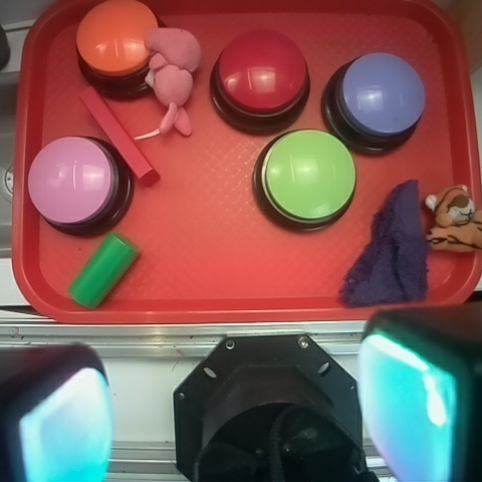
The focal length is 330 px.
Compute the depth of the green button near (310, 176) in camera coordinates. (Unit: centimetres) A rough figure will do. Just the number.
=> 26
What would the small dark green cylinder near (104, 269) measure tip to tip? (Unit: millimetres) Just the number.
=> 66
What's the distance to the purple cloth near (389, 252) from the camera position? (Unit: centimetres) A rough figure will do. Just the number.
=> 28
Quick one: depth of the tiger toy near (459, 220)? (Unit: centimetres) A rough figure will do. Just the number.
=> 28
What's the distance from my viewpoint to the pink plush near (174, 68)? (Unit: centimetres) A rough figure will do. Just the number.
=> 27
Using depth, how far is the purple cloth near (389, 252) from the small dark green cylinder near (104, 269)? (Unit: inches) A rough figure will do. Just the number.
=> 9
